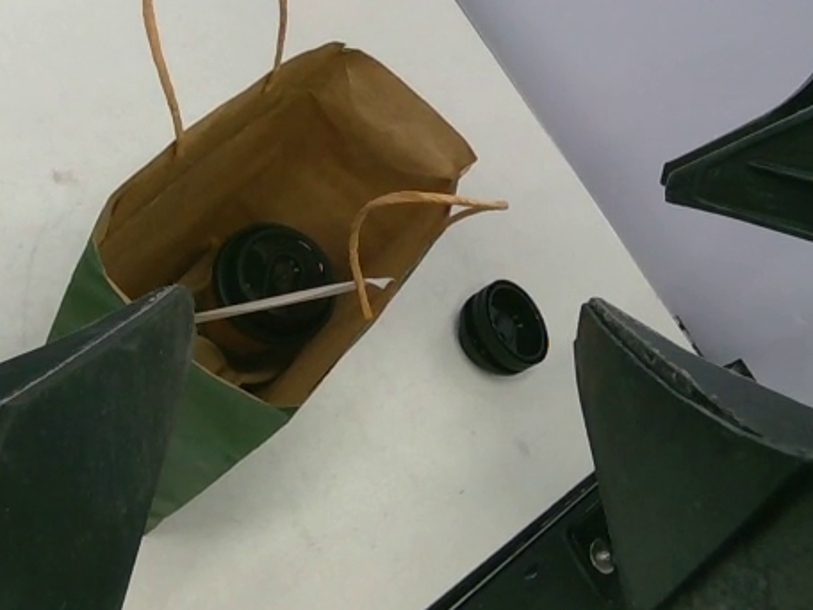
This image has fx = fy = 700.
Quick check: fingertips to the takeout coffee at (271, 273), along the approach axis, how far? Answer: 196 mm.
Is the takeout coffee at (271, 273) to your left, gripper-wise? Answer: Yes.
